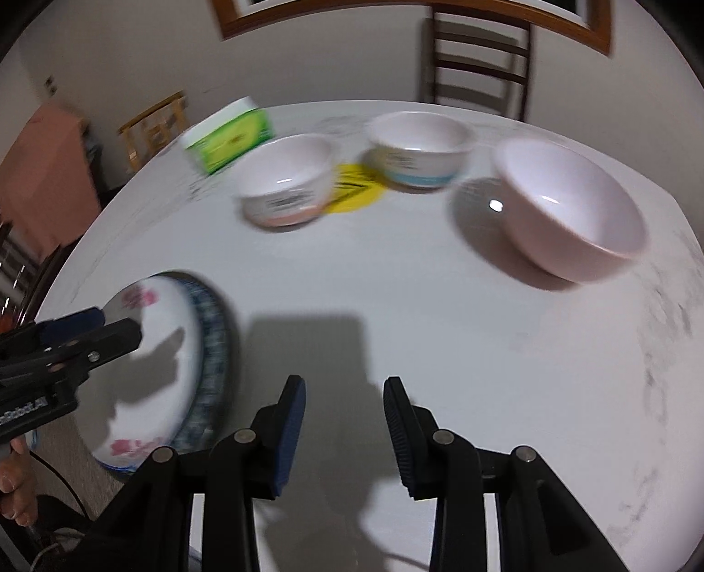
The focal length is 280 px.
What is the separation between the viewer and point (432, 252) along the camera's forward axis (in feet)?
0.782

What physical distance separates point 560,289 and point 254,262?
0.287 m

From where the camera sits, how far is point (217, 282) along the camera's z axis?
9.92 inches

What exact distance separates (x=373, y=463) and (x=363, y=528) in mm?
45

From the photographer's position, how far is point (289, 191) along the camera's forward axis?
220 mm

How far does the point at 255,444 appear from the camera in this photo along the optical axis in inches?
2.68

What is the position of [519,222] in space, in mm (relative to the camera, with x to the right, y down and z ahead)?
(120, -47, 173)

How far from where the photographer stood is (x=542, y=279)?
209 millimetres

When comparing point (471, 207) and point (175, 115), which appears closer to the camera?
point (471, 207)

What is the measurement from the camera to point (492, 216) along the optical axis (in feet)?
0.845

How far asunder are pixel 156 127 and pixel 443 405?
1.652 metres

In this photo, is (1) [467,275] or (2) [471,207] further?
(2) [471,207]

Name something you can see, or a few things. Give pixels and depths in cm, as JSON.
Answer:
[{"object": "pink bowl", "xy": [572, 211], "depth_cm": 22.2}]

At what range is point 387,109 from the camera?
0.450 m

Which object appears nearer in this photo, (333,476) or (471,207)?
(333,476)

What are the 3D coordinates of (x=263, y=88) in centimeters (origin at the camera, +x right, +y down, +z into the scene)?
(-38.3, -89.2, 98.5)

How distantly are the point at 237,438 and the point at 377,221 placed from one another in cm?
23.3

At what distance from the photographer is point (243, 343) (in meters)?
0.210
